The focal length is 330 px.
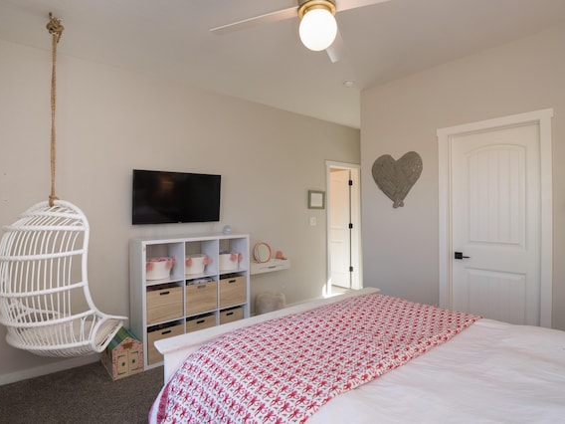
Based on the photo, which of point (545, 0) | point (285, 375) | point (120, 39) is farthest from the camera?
point (120, 39)

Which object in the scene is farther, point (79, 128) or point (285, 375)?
point (79, 128)

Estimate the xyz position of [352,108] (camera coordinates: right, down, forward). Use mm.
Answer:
(886, -1304, 4215)

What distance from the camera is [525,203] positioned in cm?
258

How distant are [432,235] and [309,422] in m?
2.50

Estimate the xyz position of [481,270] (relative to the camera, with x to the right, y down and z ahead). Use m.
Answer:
(1.69, 0.49, 2.83)

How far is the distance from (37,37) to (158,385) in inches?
107

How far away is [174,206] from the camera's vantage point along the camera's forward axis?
3.17 m

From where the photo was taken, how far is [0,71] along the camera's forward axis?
7.98ft

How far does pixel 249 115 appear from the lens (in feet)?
12.8

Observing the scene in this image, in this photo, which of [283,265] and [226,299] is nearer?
[226,299]

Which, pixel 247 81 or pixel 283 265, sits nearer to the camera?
pixel 247 81

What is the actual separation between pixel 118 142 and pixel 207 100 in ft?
3.45

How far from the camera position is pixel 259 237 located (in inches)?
156

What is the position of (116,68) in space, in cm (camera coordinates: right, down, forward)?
(-147, -128, 293)

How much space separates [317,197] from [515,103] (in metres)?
2.52

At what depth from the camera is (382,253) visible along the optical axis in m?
3.41

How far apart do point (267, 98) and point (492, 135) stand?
2278 millimetres

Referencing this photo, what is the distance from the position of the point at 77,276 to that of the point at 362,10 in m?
2.93

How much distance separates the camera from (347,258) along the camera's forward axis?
17.7 feet

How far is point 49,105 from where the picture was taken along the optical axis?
263 centimetres

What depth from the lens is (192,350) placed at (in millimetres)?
1475

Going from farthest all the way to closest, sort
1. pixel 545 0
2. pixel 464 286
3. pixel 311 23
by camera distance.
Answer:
pixel 464 286 > pixel 545 0 > pixel 311 23
